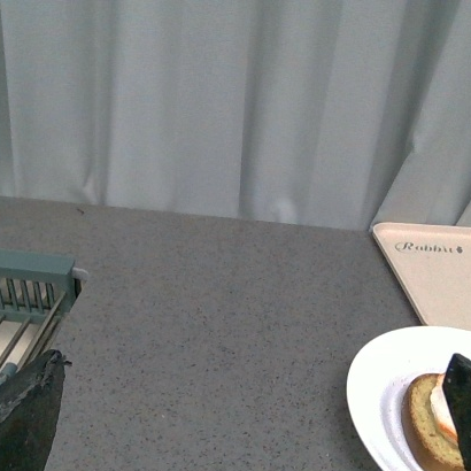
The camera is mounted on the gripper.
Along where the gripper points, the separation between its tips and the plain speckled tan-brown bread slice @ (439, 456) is 15.5 cm.
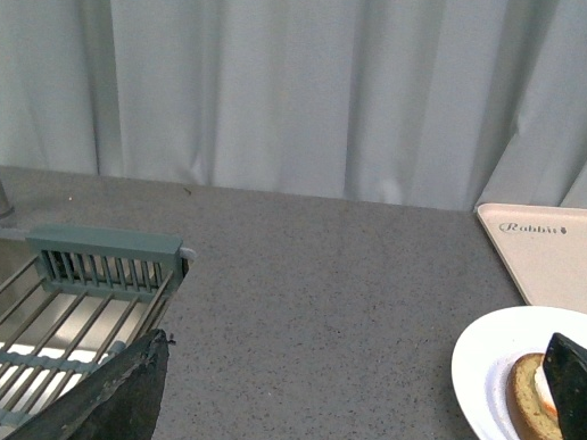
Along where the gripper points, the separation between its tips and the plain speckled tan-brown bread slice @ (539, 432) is 15.6 cm.
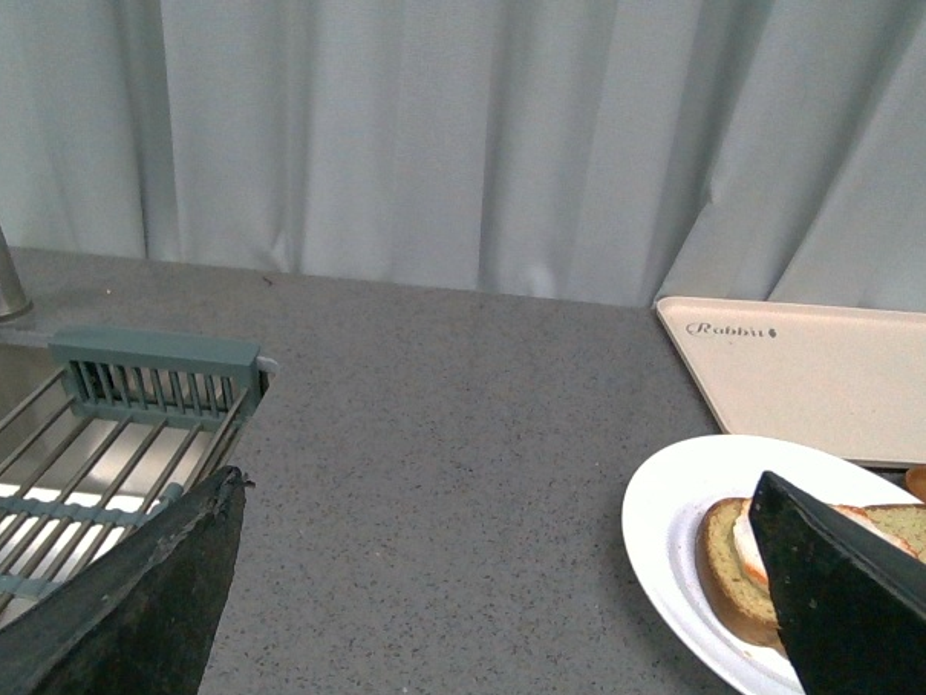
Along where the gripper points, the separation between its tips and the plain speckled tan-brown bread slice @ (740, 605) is 15.7 cm.
